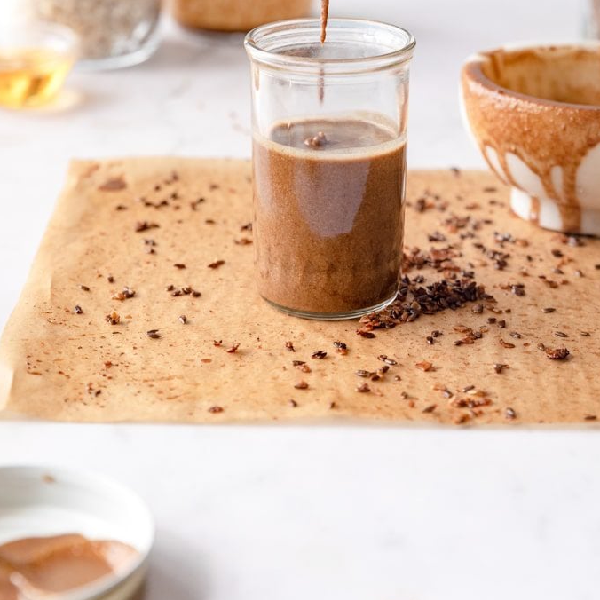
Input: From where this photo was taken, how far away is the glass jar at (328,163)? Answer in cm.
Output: Approx. 75.7 cm.
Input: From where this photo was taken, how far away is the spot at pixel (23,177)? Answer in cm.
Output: Approx. 89.0 cm.
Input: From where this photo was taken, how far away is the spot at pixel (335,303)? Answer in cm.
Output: Approx. 76.7 cm.
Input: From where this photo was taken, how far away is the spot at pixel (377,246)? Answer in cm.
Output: Approx. 76.7 cm.
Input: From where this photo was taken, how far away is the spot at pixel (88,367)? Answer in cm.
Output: Approx. 73.3 cm.
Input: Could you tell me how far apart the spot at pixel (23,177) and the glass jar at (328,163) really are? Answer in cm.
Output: Approx. 19.2 cm.
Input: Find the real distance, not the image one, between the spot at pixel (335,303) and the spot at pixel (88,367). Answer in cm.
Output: Approx. 10.1 cm.
